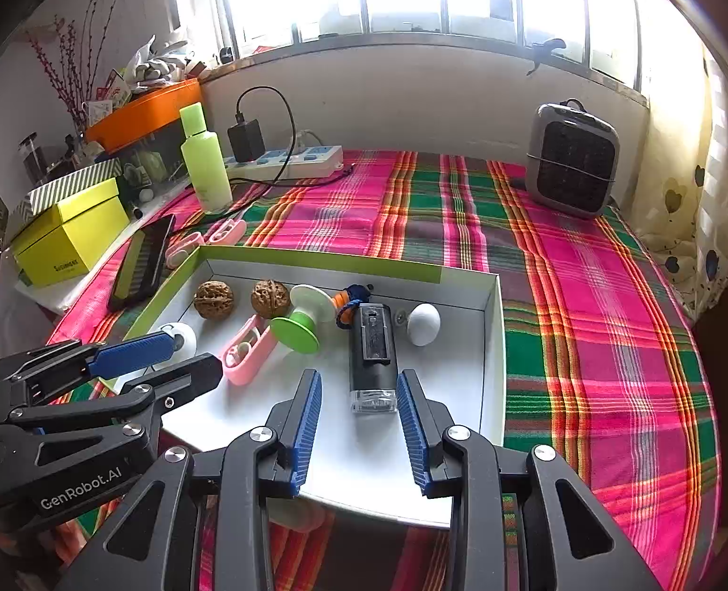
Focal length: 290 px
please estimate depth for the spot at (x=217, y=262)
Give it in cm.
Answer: It's roughly 23.3 cm from the lens.
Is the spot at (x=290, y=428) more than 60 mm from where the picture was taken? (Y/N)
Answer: Y
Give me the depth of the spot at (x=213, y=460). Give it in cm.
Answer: Estimated at 6.5 cm.
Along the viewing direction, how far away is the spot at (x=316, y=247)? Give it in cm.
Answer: Its depth is about 26.1 cm.
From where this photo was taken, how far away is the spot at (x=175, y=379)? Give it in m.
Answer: I'd say 0.106 m.
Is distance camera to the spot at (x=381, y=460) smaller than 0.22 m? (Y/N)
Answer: Y
